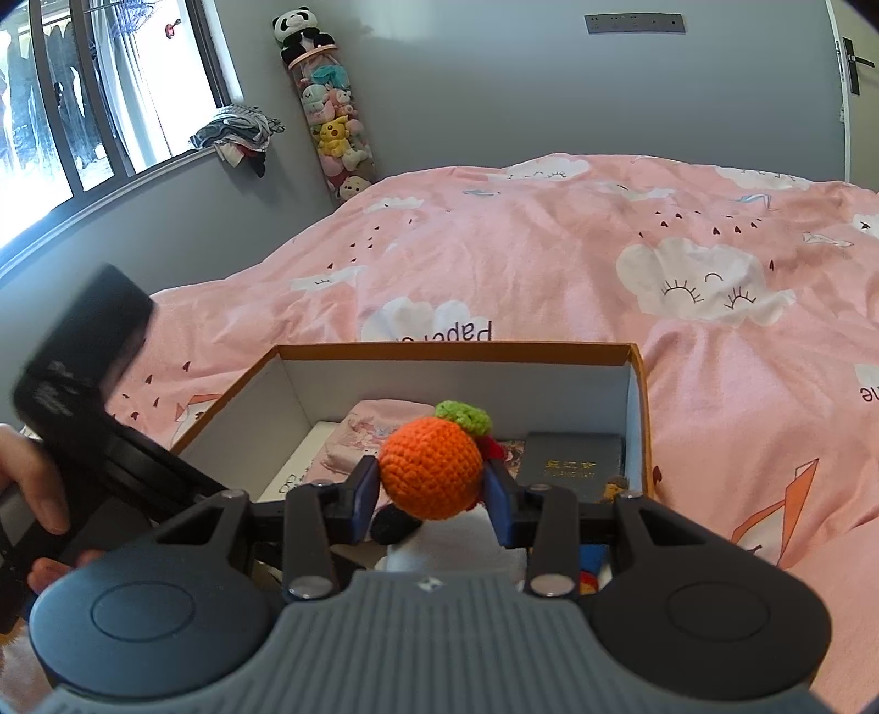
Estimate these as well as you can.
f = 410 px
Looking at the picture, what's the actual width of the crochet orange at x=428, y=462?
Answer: 34 mm
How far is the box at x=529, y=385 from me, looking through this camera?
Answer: 285 mm
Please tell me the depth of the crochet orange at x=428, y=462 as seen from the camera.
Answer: 129 mm
